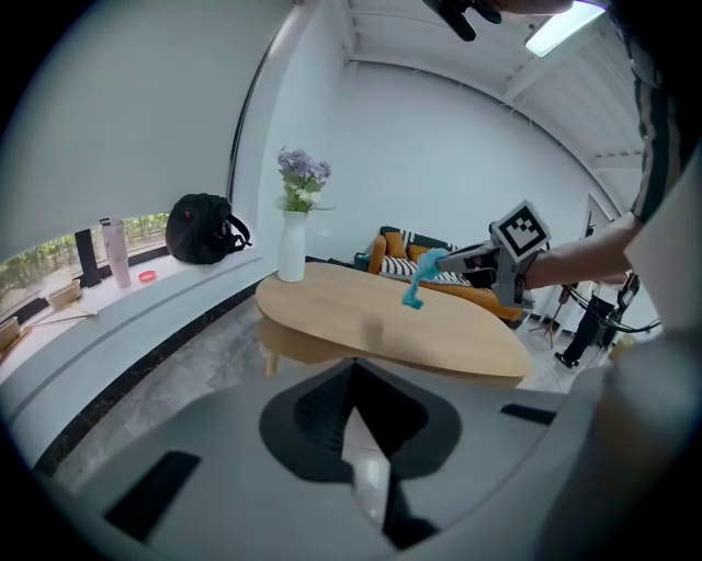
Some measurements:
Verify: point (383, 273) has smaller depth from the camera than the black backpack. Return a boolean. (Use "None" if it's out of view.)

false

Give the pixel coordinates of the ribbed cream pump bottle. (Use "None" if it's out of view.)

None

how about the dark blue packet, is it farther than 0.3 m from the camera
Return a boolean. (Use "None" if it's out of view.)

None

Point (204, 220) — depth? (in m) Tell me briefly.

That's 0.58 m.

